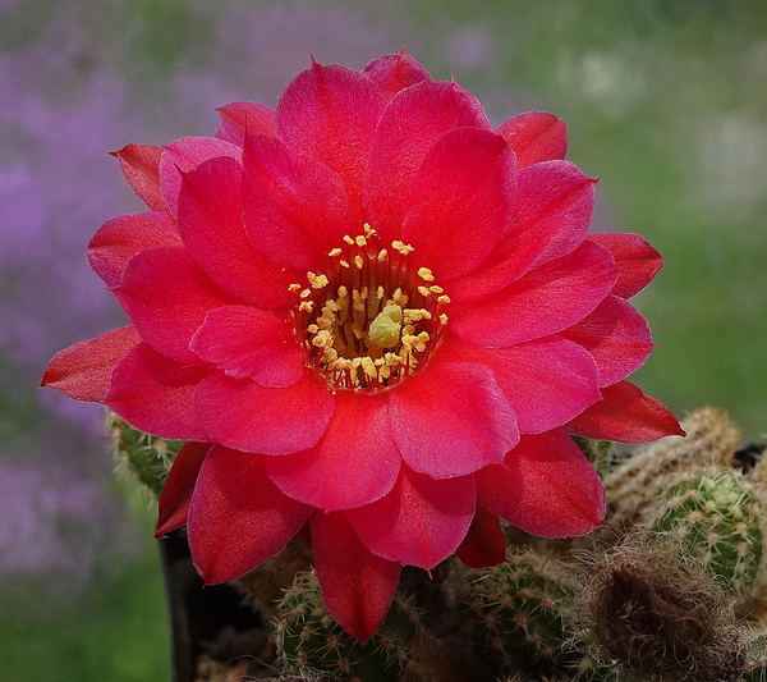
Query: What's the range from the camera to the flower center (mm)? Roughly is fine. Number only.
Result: 150
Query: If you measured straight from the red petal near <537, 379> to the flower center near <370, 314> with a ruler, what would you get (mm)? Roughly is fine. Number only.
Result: 30
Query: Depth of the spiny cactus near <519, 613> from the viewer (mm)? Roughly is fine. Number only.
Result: 149
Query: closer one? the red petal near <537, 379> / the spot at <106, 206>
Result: red petal near <537, 379>
